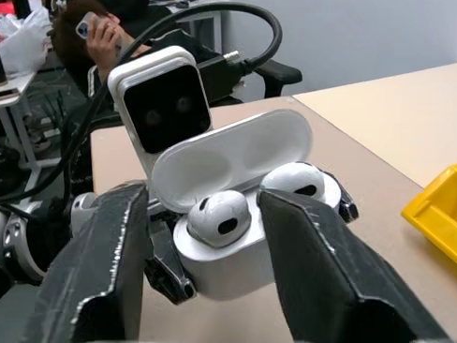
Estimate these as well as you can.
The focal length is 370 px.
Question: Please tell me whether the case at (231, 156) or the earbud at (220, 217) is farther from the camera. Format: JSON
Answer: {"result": "case"}

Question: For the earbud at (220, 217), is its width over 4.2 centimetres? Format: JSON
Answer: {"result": false}

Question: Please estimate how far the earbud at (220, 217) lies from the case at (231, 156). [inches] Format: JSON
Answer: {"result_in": 1.3}

